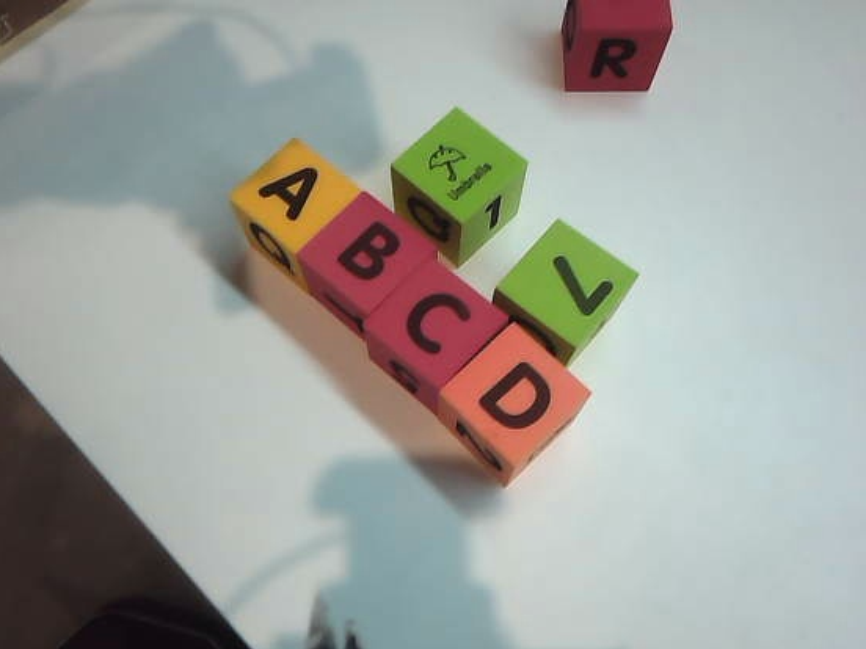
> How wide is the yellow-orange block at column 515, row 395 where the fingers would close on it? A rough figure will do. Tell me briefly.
About 60mm across.
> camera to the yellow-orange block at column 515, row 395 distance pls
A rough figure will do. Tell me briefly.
Around 328mm.
